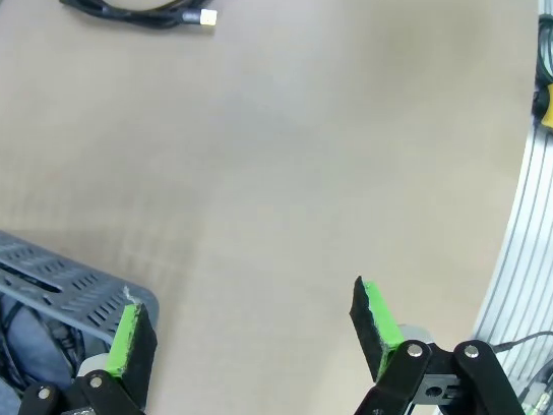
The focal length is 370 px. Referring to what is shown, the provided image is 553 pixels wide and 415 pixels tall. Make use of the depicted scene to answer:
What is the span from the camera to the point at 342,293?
0.323 metres

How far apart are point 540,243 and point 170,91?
1.928ft

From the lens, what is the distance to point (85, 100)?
0.965ft

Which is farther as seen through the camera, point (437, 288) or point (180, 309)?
point (437, 288)

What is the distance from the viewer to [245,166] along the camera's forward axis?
1.017 feet

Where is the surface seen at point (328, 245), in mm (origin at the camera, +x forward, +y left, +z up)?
(320, -46, -33)

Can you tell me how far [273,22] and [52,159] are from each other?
238mm

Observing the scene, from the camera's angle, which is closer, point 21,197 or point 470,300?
point 21,197

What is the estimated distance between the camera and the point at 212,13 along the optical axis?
28.2cm

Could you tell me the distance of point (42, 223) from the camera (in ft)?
0.971

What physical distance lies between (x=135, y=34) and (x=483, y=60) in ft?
1.142

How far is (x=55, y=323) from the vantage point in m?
0.298

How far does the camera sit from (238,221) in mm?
312

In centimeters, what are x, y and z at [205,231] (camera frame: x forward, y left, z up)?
(31.0, 6.0, -2.0)

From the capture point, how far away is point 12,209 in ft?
0.959

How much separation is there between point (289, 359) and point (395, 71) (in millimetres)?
285

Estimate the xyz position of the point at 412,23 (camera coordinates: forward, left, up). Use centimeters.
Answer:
(31.7, -13.6, 18.0)

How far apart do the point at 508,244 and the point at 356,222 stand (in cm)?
34.2

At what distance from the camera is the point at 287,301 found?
12.57 inches

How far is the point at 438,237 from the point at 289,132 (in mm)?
172
